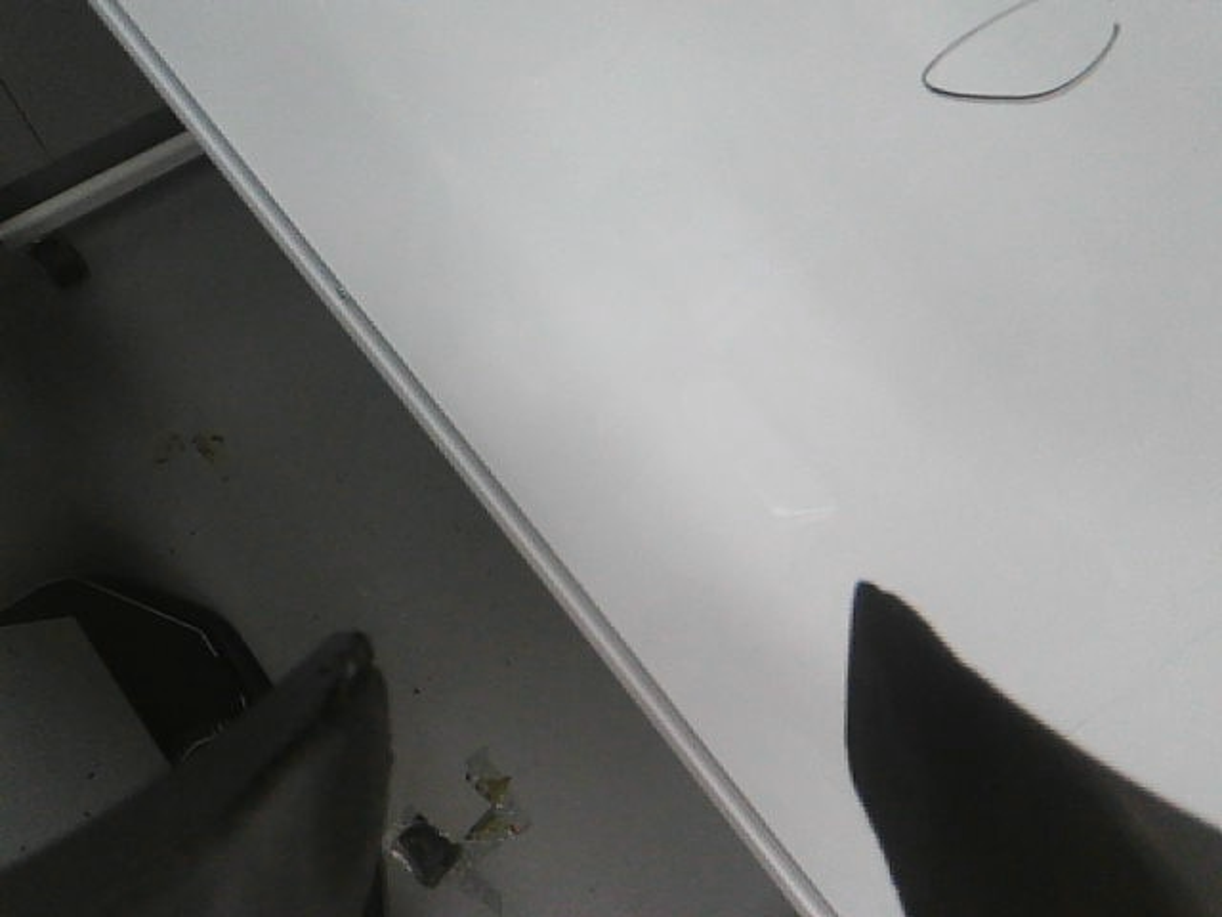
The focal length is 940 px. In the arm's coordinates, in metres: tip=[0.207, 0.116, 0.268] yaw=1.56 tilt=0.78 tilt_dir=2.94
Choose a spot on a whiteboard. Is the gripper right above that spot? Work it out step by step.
Whiteboard: at (766, 325)
Going straight down, the gripper lands at: (455, 832)
Offset right in the picture: about 0.092 m
Offset up in the picture: about 0.164 m
Picture right, in the arm's axes = (cos(yaw), sin(yaw)) = (cos(1.56), sin(1.56)) = (0.011, 1.000)
Picture up, in the arm's axes = (-sin(yaw), cos(yaw)) = (-1.000, 0.011)
Move = offset right * picture right + offset up * picture up = 0.092 * (0.011, 1.000) + 0.164 * (-1.000, 0.011) = (-0.163, 0.094) m
New position = tip + move = (0.207, 0.116) + (-0.163, 0.094) = (0.044, 0.210) m
Distance to move = sqrt((-0.163)^2 + 0.094^2) = 0.188 m
Lined up (within 0.02 m)? 0.188 >= 0.02, so no
